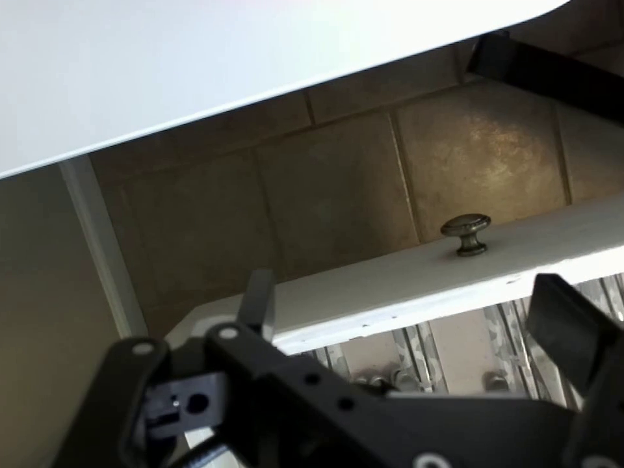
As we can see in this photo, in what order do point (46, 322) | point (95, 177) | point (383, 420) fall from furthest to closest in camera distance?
point (95, 177) > point (46, 322) > point (383, 420)

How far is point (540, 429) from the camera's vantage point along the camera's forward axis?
0.087 metres

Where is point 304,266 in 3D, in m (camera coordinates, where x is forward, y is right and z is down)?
(1.055, -0.017, 0.071)

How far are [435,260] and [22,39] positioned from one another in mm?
264

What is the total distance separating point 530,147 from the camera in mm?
953

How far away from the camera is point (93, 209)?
1040 mm

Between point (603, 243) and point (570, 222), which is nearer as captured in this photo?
point (603, 243)

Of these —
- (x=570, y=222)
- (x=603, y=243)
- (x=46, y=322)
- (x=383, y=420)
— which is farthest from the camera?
(x=46, y=322)

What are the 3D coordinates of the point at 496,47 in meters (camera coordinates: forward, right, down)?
(0.888, 0.342, -0.347)

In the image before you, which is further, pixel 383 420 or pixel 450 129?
pixel 450 129

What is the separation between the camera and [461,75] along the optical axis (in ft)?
3.079

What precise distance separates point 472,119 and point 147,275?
0.785 m

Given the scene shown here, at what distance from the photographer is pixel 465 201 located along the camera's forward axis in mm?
987

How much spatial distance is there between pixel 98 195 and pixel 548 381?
99.9cm

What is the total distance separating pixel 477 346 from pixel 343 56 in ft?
0.685

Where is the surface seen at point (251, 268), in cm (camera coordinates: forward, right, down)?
(107.0, -13.7, 7.7)

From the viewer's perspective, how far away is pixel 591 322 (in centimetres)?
12.6

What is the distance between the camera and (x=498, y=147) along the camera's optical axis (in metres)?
0.959

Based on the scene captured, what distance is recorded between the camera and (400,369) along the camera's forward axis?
1.086ft

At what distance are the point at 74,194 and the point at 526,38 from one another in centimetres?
96.6

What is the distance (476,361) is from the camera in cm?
32.6

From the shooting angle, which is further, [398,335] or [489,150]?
[489,150]

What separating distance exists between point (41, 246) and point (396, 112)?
73.4 centimetres
